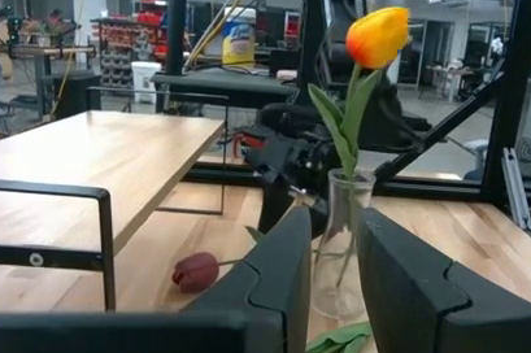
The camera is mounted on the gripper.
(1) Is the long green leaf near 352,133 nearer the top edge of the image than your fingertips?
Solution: yes
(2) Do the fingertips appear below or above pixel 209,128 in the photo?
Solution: below
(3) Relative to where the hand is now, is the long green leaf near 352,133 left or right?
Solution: right
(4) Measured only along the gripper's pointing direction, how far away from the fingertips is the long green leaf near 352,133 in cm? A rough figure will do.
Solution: approximately 27 centimeters
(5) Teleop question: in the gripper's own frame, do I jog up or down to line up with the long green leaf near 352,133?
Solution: down
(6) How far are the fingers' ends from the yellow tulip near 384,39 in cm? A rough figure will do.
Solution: approximately 28 centimeters
